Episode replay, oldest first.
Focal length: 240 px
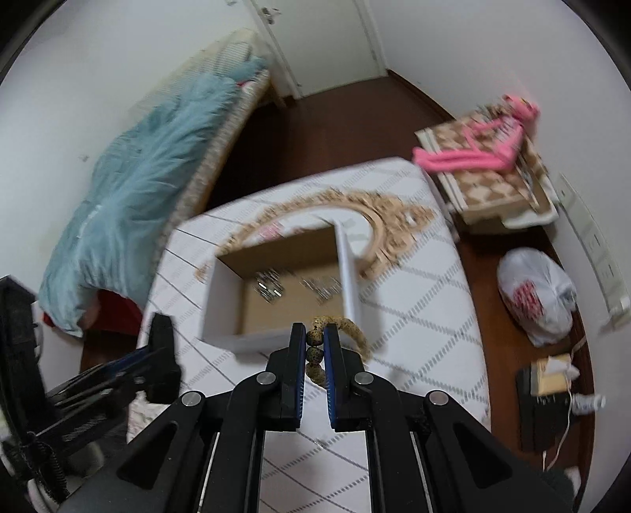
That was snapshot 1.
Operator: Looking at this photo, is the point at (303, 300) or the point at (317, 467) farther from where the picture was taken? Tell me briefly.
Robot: The point at (303, 300) is further.
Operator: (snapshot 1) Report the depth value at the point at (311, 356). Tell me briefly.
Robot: It's about 0.116m away.
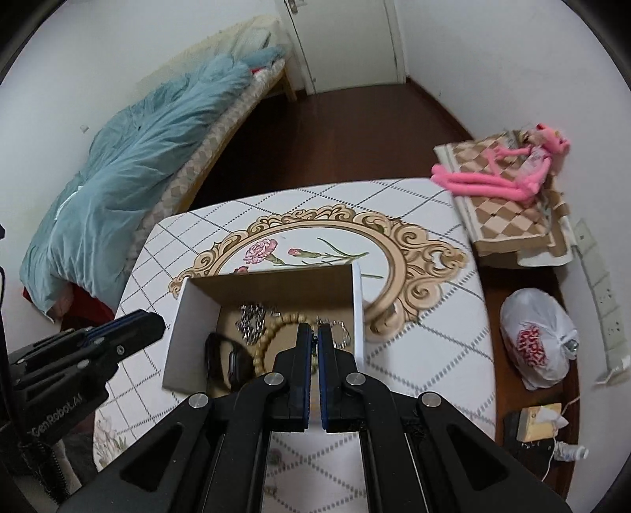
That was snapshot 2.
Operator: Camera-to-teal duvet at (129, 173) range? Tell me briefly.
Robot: 0.405m or so.
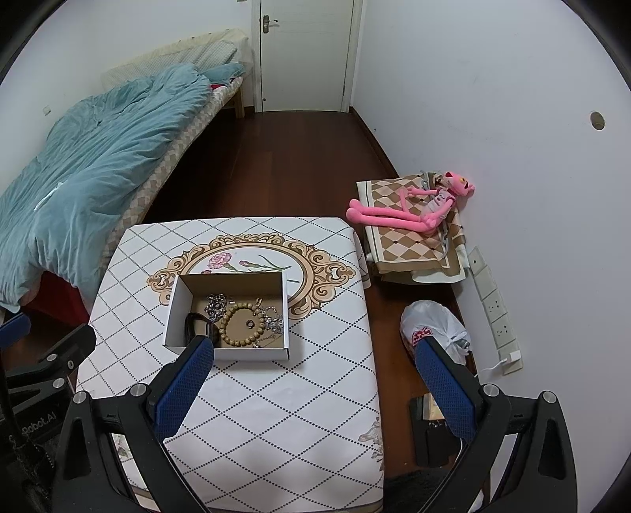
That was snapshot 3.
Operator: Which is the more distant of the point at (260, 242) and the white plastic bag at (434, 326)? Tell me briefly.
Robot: Probably the white plastic bag at (434, 326).
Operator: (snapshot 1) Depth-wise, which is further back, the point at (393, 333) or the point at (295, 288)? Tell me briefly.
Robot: The point at (295, 288) is farther.
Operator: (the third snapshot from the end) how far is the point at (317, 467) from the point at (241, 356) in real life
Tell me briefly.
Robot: ~0.173m
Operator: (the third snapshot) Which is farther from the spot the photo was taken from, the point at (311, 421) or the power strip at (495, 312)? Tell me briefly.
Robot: The power strip at (495, 312) is deeper.
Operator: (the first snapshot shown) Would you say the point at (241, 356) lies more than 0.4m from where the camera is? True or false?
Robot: False.
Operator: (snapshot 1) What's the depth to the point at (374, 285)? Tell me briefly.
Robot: The point at (374, 285) sits about 0.288m away.
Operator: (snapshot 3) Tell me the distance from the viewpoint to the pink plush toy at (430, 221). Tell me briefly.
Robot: Close to 0.714m.
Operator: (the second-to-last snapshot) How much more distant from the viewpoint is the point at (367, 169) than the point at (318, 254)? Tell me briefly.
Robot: Depth difference is 0.756m.
